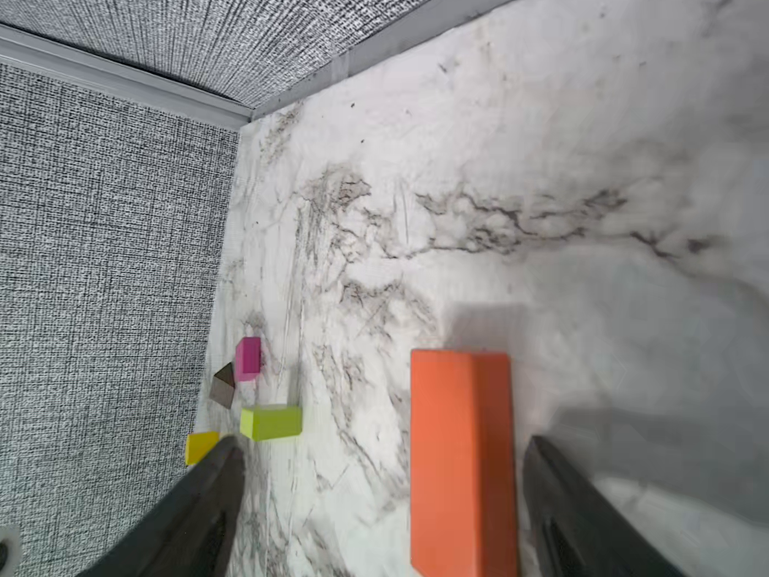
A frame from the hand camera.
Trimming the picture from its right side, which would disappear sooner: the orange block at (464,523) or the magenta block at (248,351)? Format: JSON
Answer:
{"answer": "the orange block"}
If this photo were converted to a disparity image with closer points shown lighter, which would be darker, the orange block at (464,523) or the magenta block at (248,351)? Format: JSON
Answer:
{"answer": "the magenta block"}
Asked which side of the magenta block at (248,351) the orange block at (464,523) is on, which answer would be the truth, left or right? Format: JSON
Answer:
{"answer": "right"}
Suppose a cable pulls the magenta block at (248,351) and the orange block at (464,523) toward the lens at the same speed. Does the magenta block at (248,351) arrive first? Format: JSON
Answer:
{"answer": "no"}
